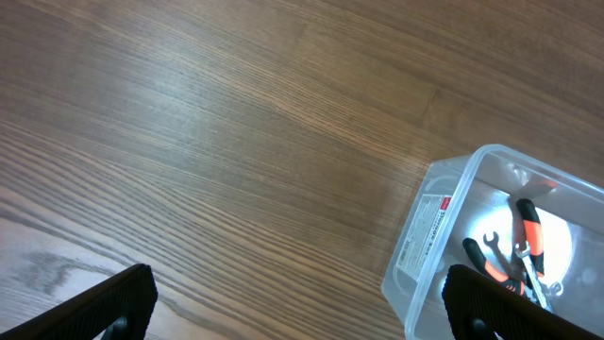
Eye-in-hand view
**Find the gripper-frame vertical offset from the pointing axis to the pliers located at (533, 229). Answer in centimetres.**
For the arm to point straight at the pliers located at (533, 229), its up/down shift in the end effector's frame is 13.9 centimetres down.

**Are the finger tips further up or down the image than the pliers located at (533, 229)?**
The finger tips are further down in the image.

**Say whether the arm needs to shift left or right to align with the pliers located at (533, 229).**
Relative to the end effector, the pliers located at (533, 229) falls on the right.

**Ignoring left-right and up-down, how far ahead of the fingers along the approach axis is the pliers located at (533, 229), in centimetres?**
The pliers located at (533, 229) lie ahead of the gripper tips, along the gripper axis, by 21.0 centimetres.

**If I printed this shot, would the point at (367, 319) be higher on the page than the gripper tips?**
No.

